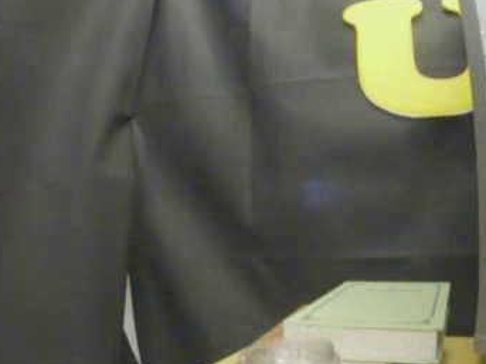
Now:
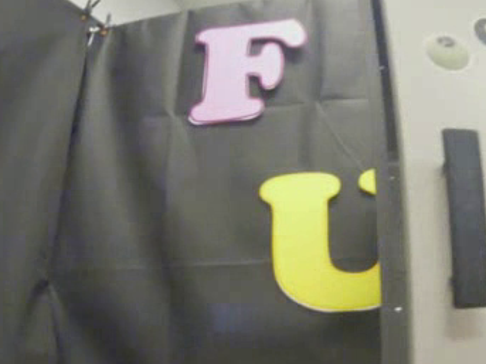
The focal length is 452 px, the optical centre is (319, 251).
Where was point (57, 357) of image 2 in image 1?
[136, 194]
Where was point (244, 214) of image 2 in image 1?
[327, 36]
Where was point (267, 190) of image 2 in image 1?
[350, 14]
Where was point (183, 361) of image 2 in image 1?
[266, 184]
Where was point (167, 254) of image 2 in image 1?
[252, 80]
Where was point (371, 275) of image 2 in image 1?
[461, 81]
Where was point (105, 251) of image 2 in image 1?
[189, 85]
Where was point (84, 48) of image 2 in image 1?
out of view
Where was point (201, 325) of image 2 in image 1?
[286, 143]
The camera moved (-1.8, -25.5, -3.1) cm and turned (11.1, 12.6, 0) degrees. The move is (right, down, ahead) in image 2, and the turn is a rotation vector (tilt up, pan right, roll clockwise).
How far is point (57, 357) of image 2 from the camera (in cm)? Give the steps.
Same point in image 1: (136, 194)
Lens distortion: too large to triangulate
Depth by eye ≈ 92.6 cm
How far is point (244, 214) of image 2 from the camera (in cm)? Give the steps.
Same point in image 1: (327, 36)
Lens distortion: too large to triangulate
Depth by eye ≈ 98.2 cm
